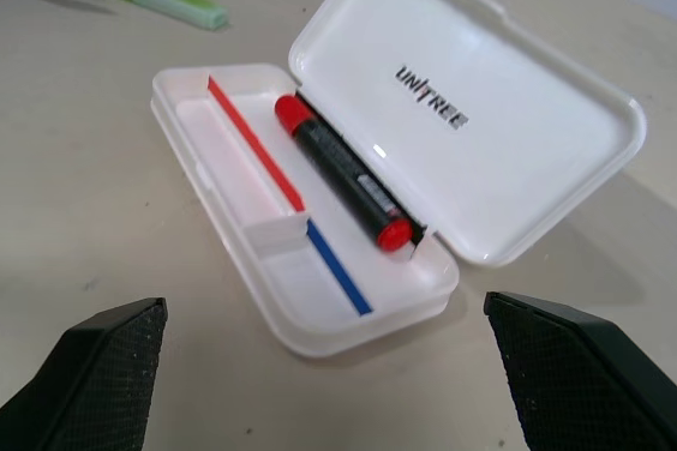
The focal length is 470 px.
Estimate the red marker at (383,220)'s real width, not how big it looks in the image.
1.9 centimeters
What's the range from the camera to the red marker at (383,220)?
A: 10.6 centimeters B: 22.2 centimeters
B
